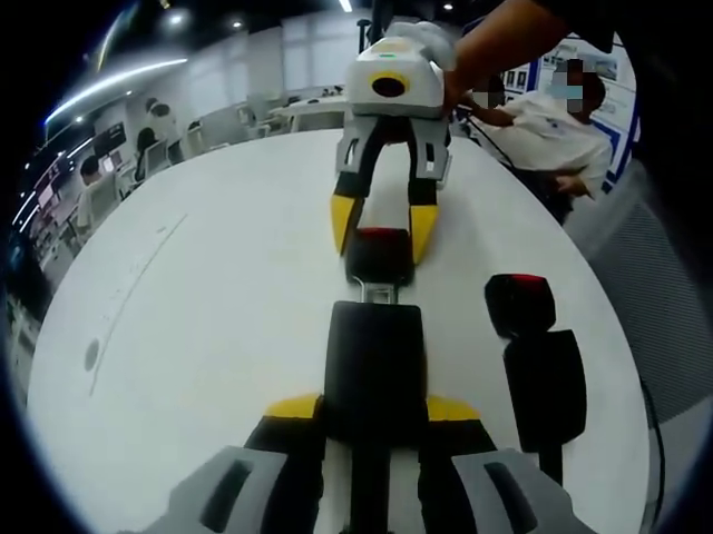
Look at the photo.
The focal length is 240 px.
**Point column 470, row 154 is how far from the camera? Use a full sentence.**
Point column 470, row 154 sits 442 mm from the camera.

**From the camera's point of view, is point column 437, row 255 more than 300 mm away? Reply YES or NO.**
NO

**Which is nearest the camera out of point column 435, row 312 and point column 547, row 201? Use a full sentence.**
Between point column 435, row 312 and point column 547, row 201, the one that comes first in depth is point column 435, row 312.

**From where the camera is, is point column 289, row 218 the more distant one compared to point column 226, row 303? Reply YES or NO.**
YES

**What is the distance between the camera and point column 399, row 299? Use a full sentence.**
From where the picture was taken, point column 399, row 299 is about 170 mm away.

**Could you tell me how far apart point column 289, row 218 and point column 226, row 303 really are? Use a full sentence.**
Point column 289, row 218 and point column 226, row 303 sit about 120 mm from each other.

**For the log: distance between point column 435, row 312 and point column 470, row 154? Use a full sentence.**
A straight line from point column 435, row 312 to point column 470, row 154 would be 467 mm long.

